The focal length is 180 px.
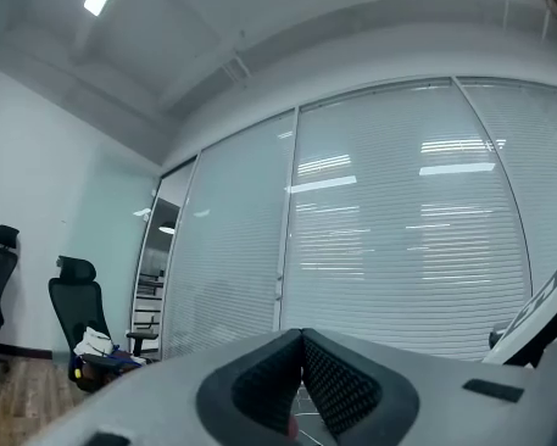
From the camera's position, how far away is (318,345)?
0.255 ft

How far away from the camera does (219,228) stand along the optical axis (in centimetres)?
119.9

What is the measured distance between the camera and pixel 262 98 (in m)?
1.563

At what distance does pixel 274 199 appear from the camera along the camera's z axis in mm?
1030

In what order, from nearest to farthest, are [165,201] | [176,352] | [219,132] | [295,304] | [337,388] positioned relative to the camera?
[337,388] → [295,304] → [176,352] → [219,132] → [165,201]

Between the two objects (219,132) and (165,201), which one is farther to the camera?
(165,201)

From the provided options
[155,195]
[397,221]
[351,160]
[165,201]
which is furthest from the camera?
[165,201]

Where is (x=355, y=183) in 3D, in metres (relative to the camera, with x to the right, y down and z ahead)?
(0.360, -0.193, 0.821)

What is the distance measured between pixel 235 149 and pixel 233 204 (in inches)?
20.61

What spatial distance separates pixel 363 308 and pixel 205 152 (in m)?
1.821

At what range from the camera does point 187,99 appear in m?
2.283

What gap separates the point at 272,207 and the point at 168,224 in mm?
2344

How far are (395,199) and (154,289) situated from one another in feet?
9.418

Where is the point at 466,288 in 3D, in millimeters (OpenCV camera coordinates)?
(679, 226, 445)

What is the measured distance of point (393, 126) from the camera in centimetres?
82.1

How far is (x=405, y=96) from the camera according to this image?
0.841 metres

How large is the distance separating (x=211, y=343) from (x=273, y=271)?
1.994 ft

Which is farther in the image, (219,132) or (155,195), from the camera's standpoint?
(155,195)

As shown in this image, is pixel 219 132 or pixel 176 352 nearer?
pixel 176 352

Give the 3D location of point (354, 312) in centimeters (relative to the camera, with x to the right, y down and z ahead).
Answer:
(29.3, 35.1, 63.1)

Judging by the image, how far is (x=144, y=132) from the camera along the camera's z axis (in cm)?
209.0

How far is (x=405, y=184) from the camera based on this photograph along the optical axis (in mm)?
696

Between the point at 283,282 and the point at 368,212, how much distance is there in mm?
499
